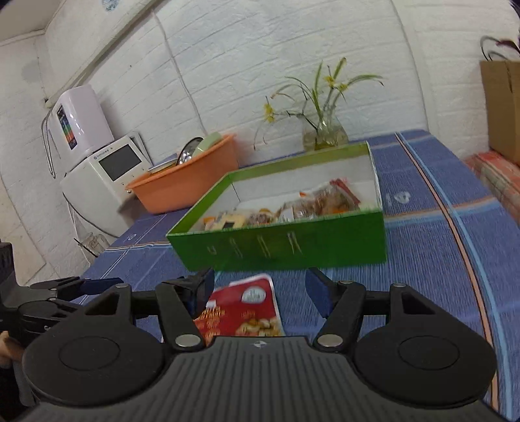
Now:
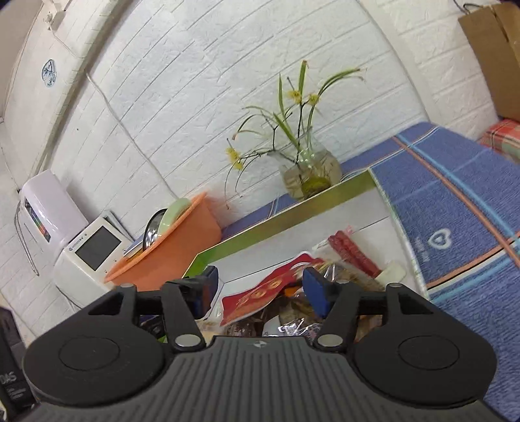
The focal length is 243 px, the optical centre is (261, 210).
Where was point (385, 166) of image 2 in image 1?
[381, 150]
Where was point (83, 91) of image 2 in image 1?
[143, 23]
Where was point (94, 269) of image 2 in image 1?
[113, 180]
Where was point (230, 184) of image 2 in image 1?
[255, 133]
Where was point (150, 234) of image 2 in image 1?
[185, 155]
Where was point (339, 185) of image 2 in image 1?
[343, 148]
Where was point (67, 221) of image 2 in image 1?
[95, 133]
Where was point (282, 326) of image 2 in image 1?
[293, 213]
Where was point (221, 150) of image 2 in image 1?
[256, 104]
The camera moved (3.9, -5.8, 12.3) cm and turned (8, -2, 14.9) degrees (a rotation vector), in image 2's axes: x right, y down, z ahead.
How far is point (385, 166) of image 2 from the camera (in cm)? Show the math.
Match in image 1: (381, 150)
Lens distortion: too large to triangulate
Estimated depth ≈ 37.8 cm
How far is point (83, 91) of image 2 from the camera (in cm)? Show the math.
Match in image 1: (143, 23)
Lens distortion: too large to triangulate
Estimated depth ≈ 54.6 cm
